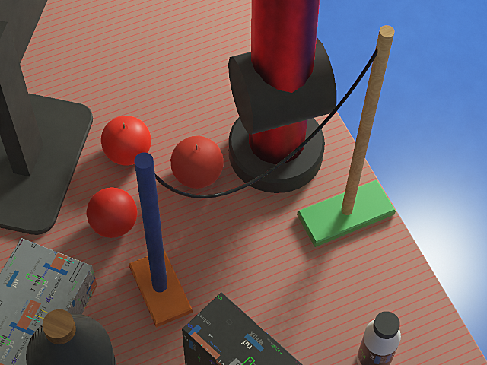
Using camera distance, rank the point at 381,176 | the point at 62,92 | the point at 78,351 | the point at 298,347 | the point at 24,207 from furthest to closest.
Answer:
the point at 381,176 → the point at 62,92 → the point at 24,207 → the point at 298,347 → the point at 78,351

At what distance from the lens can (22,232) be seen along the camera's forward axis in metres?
1.343

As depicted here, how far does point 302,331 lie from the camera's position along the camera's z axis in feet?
4.202

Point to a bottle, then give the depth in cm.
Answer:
(380, 340), 116.8 cm

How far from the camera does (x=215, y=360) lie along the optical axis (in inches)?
40.51

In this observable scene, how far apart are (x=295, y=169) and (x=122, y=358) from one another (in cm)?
35.0

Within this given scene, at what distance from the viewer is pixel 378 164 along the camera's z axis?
7.846 feet

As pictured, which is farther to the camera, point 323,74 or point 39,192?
point 39,192

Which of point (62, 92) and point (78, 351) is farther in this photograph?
point (62, 92)

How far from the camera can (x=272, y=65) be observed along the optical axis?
1190 millimetres

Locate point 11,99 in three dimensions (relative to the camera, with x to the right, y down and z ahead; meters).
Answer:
(-0.292, -0.105, 1.240)

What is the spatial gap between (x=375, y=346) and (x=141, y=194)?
0.342 metres

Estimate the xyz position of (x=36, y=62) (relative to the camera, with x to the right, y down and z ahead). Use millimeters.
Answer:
(-314, -182, 1494)

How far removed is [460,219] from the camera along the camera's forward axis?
2.318 m

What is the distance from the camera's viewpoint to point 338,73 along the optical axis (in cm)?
253.0

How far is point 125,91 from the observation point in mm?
1470

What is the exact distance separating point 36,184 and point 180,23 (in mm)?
354

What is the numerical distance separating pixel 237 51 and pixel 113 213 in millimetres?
364
